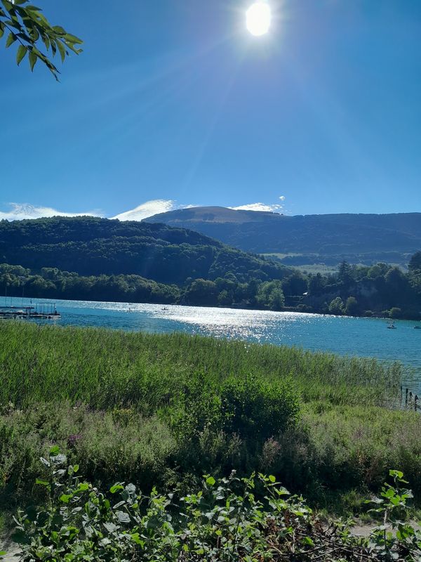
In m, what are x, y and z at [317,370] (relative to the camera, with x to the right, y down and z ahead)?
(5.58, 4.67, 20.50)

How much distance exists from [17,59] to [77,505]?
4.89 meters

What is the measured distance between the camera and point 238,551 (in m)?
3.09

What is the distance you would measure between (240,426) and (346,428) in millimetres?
2681

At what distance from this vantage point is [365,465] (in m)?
7.67

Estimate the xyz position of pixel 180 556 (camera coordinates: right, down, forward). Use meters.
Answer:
(-0.23, 2.13, 3.05)

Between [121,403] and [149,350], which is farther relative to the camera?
[149,350]

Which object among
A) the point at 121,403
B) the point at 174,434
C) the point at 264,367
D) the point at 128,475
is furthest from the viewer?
the point at 264,367

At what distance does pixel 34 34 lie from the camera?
7.30 ft

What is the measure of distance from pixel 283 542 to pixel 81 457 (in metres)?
4.33

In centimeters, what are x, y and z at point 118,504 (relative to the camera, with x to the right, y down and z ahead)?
(-68, 165, 291)

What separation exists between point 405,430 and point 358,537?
626 cm

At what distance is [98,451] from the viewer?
6.69 meters

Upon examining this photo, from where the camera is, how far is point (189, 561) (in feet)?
9.52

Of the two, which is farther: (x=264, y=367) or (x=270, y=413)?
(x=264, y=367)

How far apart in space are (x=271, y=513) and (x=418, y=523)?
12.5ft

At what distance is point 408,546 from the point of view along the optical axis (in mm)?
2967

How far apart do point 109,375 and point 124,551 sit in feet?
33.1

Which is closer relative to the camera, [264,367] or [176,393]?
[176,393]

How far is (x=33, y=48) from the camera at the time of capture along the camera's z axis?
2232mm

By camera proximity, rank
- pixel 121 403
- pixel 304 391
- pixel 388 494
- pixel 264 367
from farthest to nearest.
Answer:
pixel 264 367 → pixel 304 391 → pixel 121 403 → pixel 388 494

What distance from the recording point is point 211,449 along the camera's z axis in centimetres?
730

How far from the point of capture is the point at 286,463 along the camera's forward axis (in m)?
7.28
